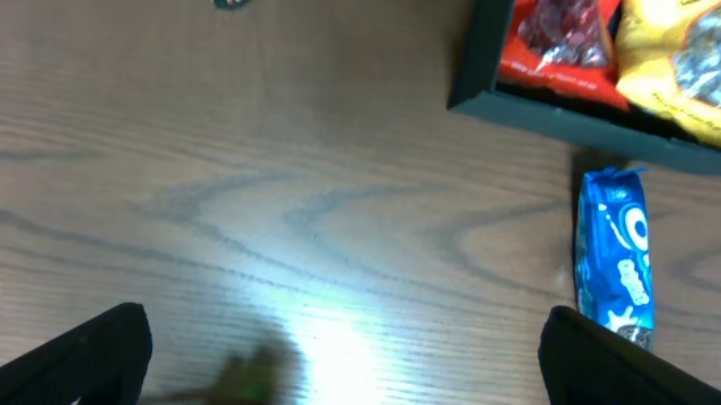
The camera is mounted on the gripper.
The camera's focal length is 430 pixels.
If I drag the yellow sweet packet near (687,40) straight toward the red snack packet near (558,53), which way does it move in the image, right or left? left
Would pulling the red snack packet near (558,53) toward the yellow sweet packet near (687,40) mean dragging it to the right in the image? yes
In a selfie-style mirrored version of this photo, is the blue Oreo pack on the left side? yes
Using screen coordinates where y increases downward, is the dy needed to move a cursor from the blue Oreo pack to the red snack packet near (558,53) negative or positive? negative
